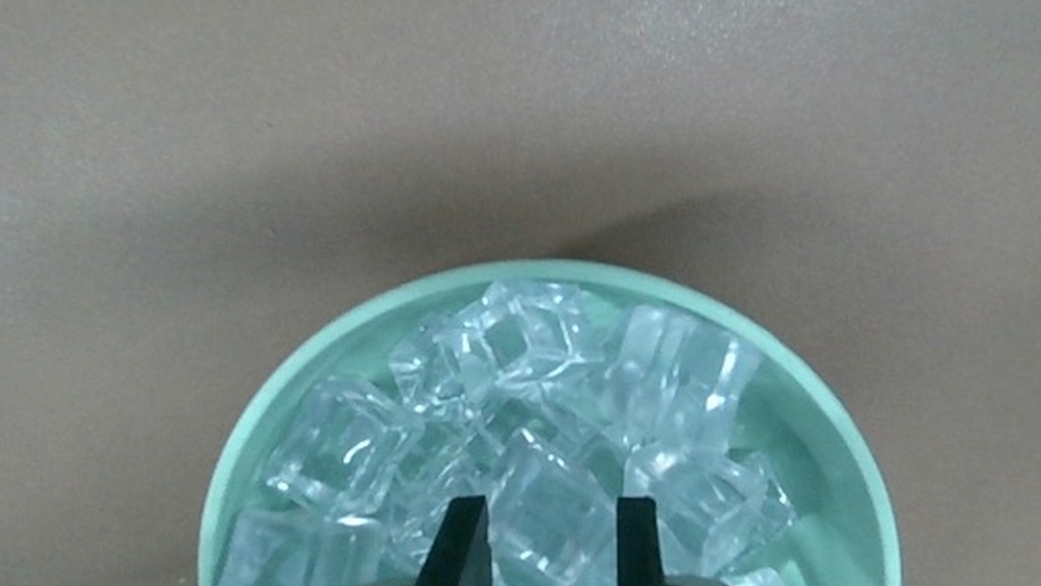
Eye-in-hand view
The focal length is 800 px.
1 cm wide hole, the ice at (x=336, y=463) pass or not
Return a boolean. False
